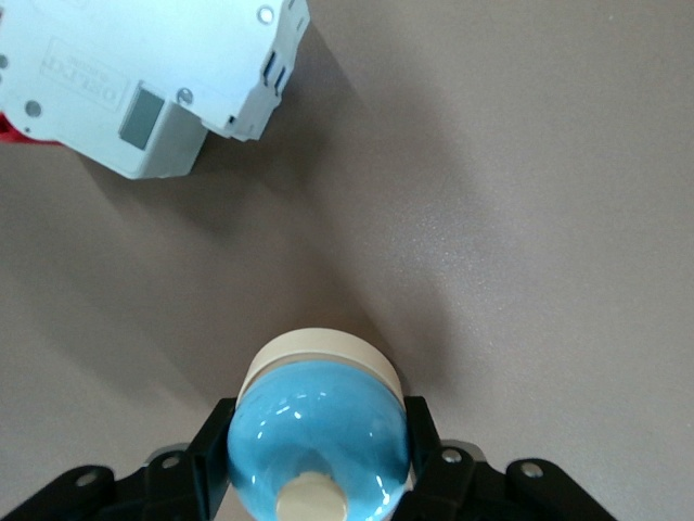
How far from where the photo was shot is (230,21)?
0.102 metres

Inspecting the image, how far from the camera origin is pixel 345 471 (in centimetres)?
11.7

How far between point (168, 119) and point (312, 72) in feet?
0.165

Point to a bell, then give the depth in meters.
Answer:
(318, 419), 0.119 meters

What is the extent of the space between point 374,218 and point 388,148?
0.079ft

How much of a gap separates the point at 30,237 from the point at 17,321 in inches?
1.31

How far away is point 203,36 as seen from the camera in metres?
0.102

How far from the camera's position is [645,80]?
0.136 m

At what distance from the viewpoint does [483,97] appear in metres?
0.137

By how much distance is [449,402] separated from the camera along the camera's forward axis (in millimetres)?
162

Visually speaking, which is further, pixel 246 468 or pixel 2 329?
pixel 2 329

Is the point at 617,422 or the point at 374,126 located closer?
the point at 374,126

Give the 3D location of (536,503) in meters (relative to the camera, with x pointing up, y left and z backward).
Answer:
(-0.054, -0.042, -0.093)

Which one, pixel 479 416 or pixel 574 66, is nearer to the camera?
pixel 574 66

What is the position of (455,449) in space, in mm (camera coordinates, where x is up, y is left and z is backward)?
(-51, -29, -113)

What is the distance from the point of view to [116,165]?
4.29 inches

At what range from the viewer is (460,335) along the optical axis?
156mm

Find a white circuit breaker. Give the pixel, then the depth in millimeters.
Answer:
(142, 87), 105 millimeters

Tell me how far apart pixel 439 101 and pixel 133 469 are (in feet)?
0.600
